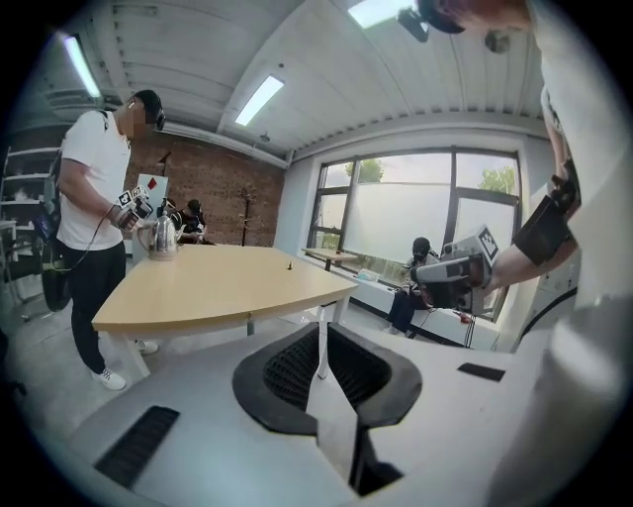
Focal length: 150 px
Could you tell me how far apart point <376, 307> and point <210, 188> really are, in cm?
376 cm or so.
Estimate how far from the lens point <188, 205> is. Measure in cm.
Its depth is about 156 cm.
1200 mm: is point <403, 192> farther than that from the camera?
yes
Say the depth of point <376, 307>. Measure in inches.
Close to 77 in.
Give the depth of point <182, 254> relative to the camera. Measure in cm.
Close to 64 cm.
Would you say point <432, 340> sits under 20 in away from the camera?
no
